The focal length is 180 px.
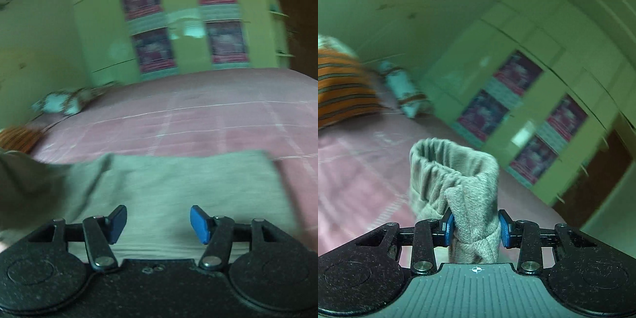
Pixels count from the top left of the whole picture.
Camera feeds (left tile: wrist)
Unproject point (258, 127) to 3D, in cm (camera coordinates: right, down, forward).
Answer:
(24.2, -7.9, 39.7)

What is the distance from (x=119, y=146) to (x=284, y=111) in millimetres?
496

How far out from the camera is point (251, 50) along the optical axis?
144.9 cm

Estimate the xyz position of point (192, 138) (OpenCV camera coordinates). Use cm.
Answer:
(7.9, -5.0, 42.8)

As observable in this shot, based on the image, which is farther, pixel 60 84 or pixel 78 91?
pixel 60 84

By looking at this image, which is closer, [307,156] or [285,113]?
[307,156]

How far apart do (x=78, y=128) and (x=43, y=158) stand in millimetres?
214

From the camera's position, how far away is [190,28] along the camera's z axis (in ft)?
4.777

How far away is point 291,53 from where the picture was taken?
1.604m

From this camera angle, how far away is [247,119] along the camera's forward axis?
440mm

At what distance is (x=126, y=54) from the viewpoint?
67.81 inches

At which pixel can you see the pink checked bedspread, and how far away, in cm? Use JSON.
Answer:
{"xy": [212, 117], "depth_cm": 49.5}

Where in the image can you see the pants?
[176,191]

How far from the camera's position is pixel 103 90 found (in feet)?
4.685

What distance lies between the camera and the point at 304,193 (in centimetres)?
20.2

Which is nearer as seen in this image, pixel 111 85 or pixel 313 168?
pixel 313 168

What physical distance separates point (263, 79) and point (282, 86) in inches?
6.75

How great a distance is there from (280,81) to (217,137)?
0.670 m

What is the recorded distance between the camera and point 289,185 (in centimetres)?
22.6
